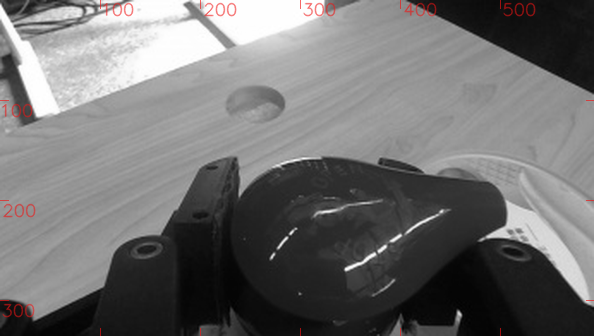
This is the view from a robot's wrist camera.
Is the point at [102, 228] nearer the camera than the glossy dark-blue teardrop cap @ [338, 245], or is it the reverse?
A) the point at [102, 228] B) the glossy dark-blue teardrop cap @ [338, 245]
B
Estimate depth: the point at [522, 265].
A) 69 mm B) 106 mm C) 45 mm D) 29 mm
A
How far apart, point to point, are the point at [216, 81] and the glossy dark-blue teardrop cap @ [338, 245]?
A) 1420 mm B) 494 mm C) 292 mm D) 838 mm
C
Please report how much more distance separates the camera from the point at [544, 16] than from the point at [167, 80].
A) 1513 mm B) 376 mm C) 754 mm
C
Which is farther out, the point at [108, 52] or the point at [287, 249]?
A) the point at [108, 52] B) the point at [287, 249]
A
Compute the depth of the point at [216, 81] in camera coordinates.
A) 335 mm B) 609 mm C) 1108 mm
A
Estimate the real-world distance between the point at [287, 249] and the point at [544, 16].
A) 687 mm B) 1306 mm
B
